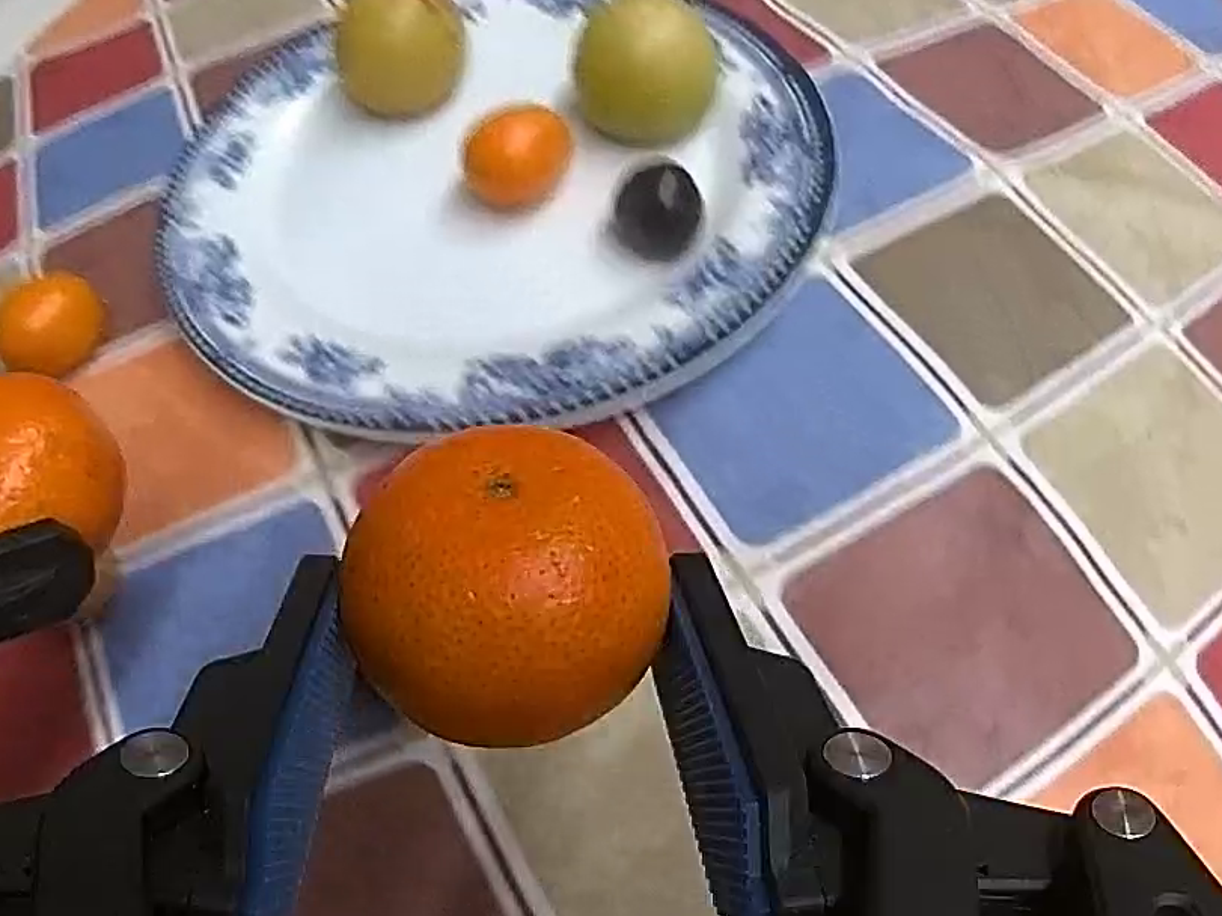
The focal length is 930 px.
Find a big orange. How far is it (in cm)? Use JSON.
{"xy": [501, 573], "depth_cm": 10.1}
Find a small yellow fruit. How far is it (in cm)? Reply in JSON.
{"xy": [400, 29], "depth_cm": 29.8}
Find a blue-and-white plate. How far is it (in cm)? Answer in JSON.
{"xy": [324, 253], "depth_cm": 28.5}
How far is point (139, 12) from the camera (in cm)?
42.5
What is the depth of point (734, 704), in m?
0.09
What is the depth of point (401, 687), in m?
0.10
